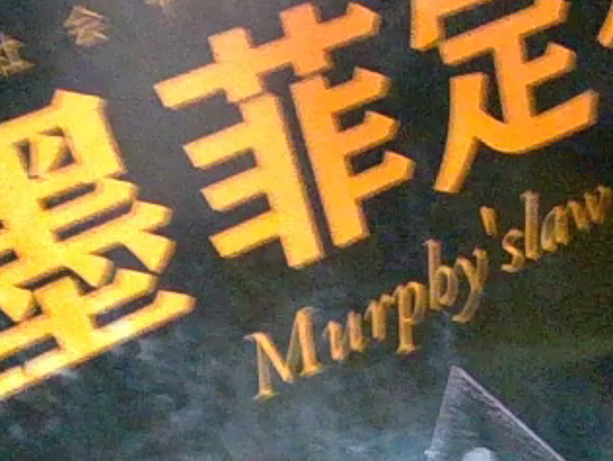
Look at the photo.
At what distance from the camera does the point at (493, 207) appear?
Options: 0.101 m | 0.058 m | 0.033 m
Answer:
0.101 m
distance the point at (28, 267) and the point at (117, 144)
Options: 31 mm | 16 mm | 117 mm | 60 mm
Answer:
16 mm
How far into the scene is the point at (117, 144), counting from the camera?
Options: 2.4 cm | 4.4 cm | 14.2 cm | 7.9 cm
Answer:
7.9 cm
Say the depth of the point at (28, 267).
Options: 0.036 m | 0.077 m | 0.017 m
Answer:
0.077 m
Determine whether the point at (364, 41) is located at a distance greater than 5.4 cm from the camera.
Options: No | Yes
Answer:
Yes
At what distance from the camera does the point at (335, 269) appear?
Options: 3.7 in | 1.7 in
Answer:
3.7 in
